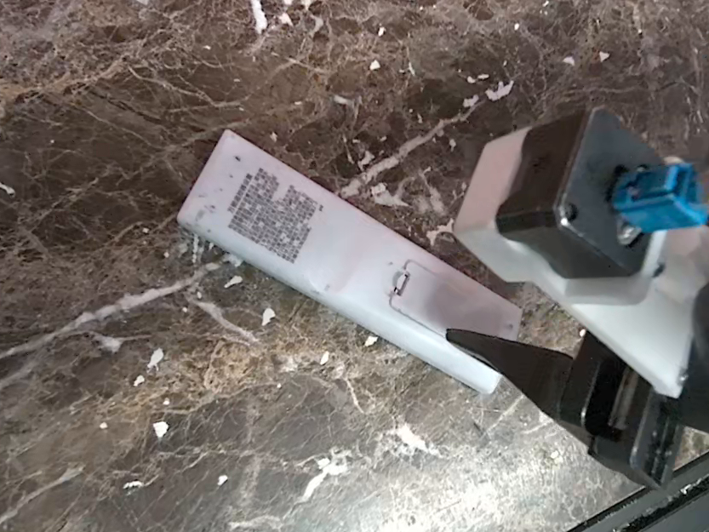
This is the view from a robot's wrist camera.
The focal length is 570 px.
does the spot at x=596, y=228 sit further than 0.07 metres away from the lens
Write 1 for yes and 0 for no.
1

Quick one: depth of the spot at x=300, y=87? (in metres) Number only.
0.321

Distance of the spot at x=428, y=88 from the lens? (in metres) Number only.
0.339

